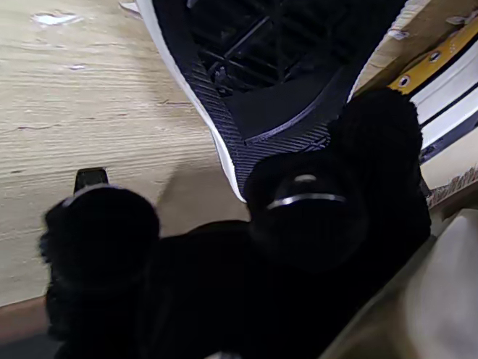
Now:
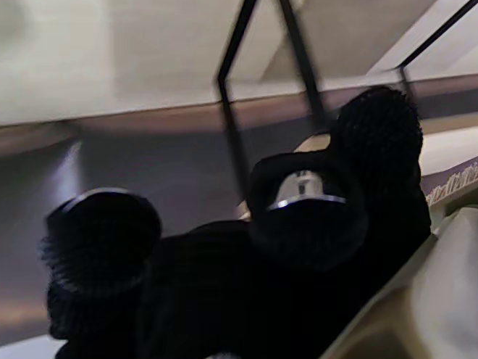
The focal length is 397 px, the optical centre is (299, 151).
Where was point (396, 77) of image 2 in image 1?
hidden
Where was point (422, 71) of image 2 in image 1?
hidden
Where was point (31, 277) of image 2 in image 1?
out of view
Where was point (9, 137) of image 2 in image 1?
out of view
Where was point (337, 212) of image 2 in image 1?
on the gripper
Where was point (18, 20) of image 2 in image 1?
out of view
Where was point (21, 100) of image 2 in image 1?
out of view
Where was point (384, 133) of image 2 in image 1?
on the gripper
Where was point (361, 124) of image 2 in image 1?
on the gripper
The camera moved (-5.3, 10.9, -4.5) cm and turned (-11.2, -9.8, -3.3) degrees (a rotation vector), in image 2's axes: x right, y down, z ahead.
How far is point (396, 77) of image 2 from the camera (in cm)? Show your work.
In image 1: hidden, so can't triangulate
Depth ≈ 59.9 cm
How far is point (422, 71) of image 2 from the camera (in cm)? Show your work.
In image 1: hidden, so can't triangulate
Depth ≈ 60.1 cm
